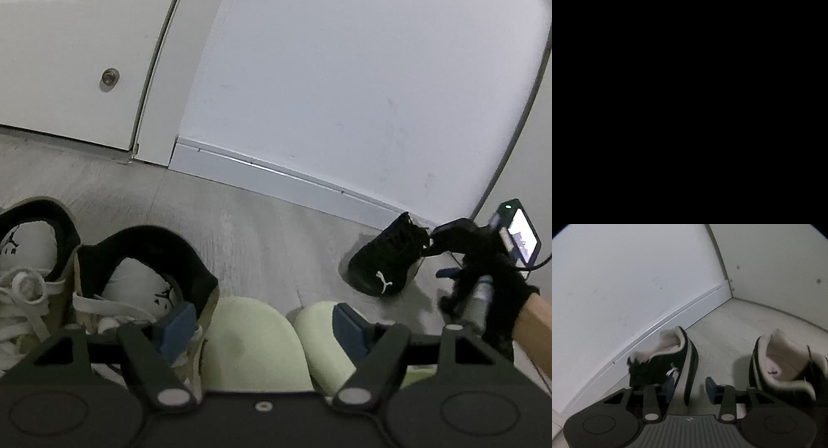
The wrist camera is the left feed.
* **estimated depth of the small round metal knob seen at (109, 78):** 43.4 centimetres.
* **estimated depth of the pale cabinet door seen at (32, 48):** 36.6 centimetres.
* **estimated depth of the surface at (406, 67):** 50.7 centimetres.
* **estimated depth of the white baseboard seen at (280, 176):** 57.7 centimetres.
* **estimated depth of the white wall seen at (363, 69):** 50.4 centimetres.
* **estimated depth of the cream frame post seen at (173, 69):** 45.1 centimetres.
